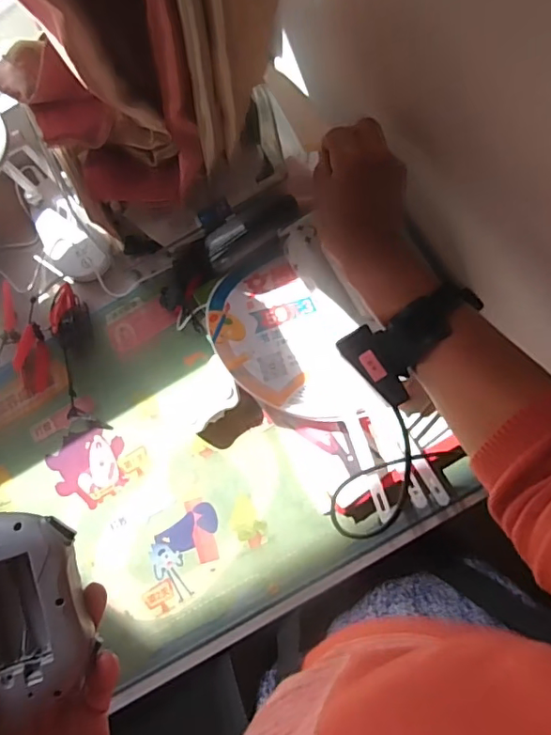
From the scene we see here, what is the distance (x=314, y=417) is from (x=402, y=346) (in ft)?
0.590

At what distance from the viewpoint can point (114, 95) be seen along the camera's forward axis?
0.436m

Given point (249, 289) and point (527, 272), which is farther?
point (249, 289)

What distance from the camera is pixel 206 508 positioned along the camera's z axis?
602 mm

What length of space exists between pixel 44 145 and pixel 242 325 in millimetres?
283

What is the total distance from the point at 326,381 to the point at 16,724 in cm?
40.3

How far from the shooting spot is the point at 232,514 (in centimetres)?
60.0

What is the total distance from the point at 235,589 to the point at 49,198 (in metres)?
0.526

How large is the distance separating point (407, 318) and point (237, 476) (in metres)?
0.288

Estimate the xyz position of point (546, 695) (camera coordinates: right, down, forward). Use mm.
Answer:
(107, 131, 223)

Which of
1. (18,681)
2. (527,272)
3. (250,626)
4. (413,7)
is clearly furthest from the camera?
(250,626)

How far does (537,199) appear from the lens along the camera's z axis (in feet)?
1.270

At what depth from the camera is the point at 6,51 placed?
1.681ft

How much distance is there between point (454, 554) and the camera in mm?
643

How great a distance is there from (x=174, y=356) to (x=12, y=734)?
1.333 feet

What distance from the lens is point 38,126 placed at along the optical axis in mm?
521

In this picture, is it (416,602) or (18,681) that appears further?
(416,602)

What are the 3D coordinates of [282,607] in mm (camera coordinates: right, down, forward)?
(5, 266, 588)

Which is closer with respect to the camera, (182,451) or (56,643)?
(56,643)

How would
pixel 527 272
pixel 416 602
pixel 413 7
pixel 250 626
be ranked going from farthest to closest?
1. pixel 250 626
2. pixel 416 602
3. pixel 527 272
4. pixel 413 7

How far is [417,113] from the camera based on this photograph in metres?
0.437

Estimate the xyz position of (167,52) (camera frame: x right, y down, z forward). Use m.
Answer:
(-0.086, -0.249, 0.403)

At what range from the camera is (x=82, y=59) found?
0.388 metres
